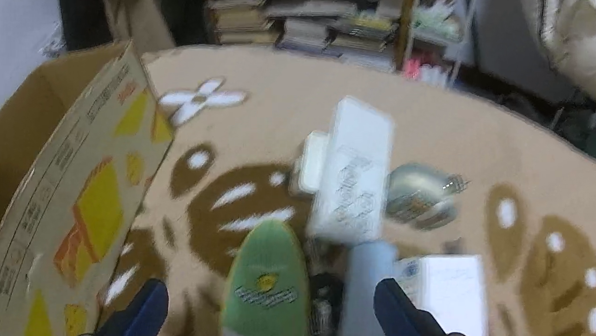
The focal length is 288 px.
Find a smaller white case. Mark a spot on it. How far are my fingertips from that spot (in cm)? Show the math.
Where the fingertips would meet: at (273, 283), depth: about 12.9 cm
Smaller white case: at (311, 166), depth: about 20.5 cm
Ahead = object depth - fingertip depth = 20.5 - 12.9 = 7.6 cm
Right of the fingertips: about 2.8 cm
Down from the fingertips: about -6.4 cm
Distance = sqrt(ahead^2 + right^2 + down^2) = sqrt(7.6^2 + 2.8^2 + (-6.4)^2) = 10.3 cm
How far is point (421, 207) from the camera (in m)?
0.181
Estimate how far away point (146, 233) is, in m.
0.224
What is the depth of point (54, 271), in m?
0.143
